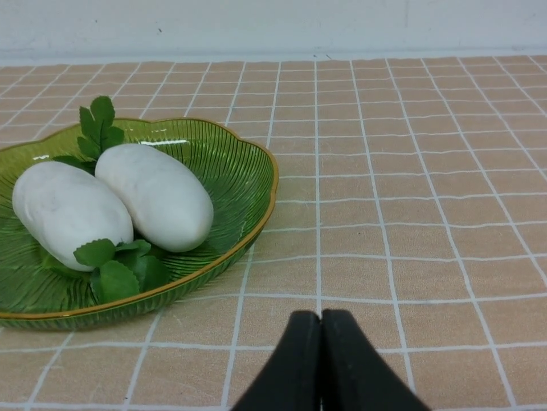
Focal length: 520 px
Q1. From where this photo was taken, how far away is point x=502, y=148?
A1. 49 centimetres

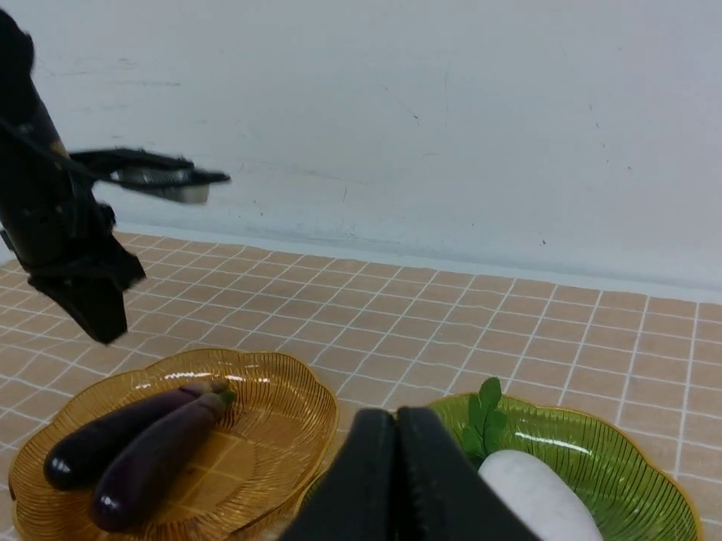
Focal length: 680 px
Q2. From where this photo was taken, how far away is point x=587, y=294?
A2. 74 centimetres

